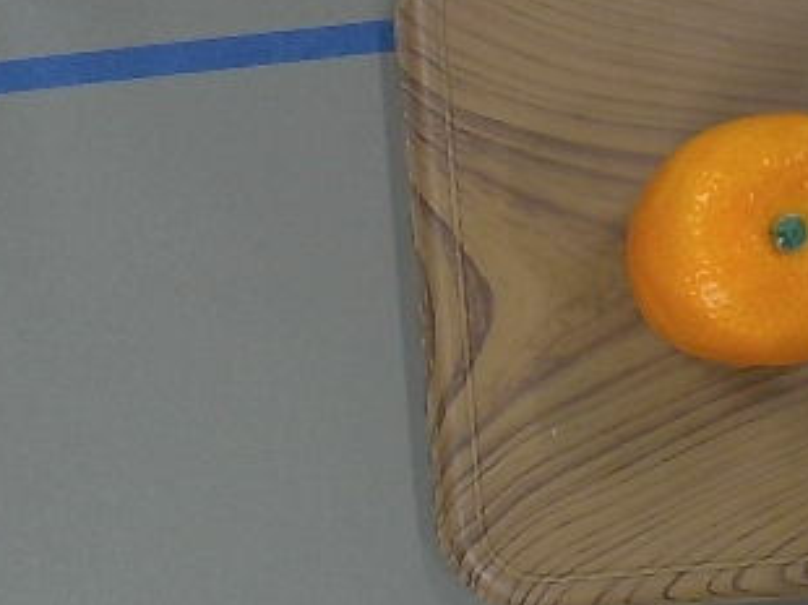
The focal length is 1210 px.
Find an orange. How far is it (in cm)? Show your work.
Pixel: (759, 256)
Opposite edges: (754, 114), (767, 364)
Apparent size = sqrt((767 - 754)^2 + (364 - 114)^2) = 250 px
Physical size ≈ 6.8 cm
Distance from the camera = focal length * physical size / apparent size = 1210 * 6.8 / 250 = 32.9 cm
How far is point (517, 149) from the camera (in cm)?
37.4
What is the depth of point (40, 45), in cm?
38.5
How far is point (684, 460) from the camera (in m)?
0.374
